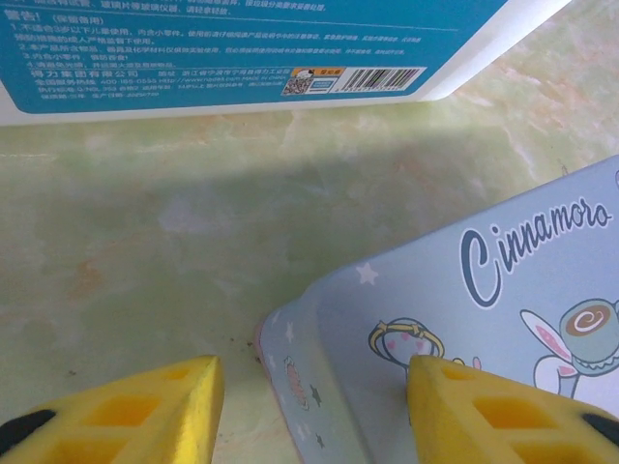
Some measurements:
Could you estimate how far the cartoon rabbit @ [585, 342] is from the camera?

120 millimeters.

How far should the hand move laterally to line up with the cartoon rabbit @ [585, 342]?

Right by 87 millimeters.

